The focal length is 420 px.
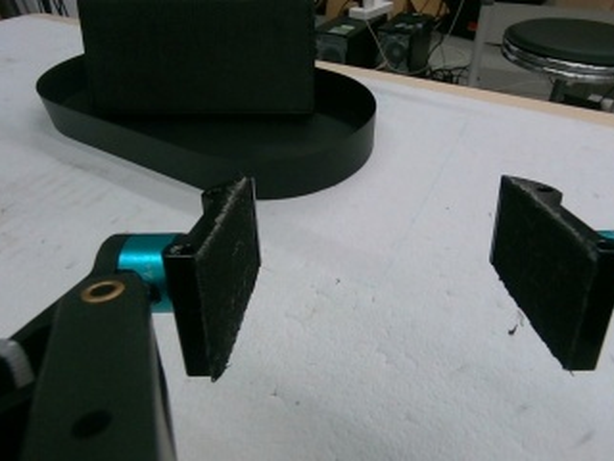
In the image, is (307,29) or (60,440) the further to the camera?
(307,29)

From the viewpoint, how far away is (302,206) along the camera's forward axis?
261mm

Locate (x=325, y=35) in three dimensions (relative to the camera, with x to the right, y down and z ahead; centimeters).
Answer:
(7.3, -75.2, 160.3)

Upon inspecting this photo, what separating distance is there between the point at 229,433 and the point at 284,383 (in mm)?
27

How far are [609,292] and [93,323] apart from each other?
0.09 meters

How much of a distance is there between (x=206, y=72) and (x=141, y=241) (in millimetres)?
283

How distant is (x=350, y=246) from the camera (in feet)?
0.76

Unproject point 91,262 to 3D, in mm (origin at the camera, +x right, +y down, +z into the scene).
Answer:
(-115, 17, 233)

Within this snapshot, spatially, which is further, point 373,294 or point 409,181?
point 409,181

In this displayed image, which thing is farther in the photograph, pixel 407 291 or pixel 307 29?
pixel 307 29

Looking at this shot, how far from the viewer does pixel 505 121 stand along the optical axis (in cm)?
33.7

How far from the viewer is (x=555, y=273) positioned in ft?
0.26

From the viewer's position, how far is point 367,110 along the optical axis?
322 mm

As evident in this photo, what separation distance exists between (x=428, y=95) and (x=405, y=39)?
1429mm

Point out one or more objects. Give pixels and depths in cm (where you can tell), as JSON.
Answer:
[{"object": "bare mat", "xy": [388, 317], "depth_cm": 19.3}, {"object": "tray", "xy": [321, 145]}]

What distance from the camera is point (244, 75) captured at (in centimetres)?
33.6

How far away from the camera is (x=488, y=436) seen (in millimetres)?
149

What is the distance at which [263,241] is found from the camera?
0.24 meters
